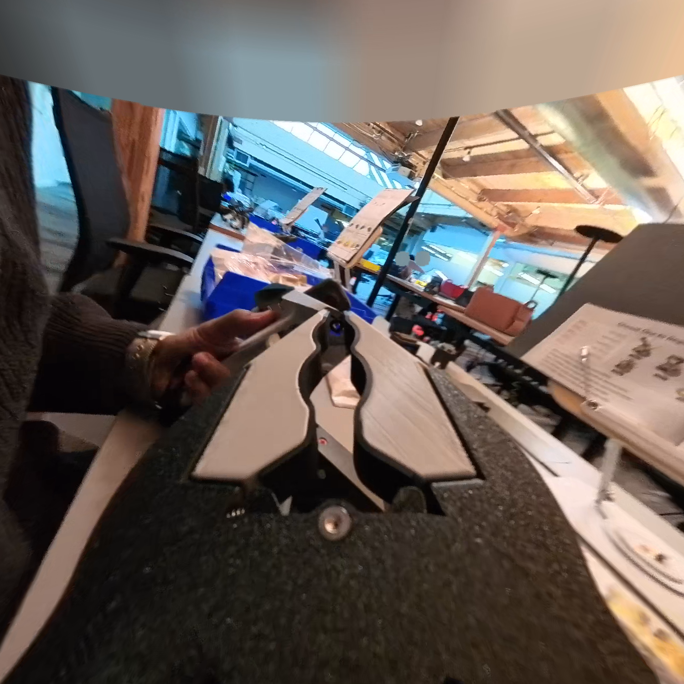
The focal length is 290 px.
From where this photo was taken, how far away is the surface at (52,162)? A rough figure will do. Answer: about 351cm
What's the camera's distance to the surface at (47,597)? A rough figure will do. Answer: about 13cm
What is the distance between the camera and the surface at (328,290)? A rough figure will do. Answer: about 31cm
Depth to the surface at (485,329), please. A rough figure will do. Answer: about 207cm
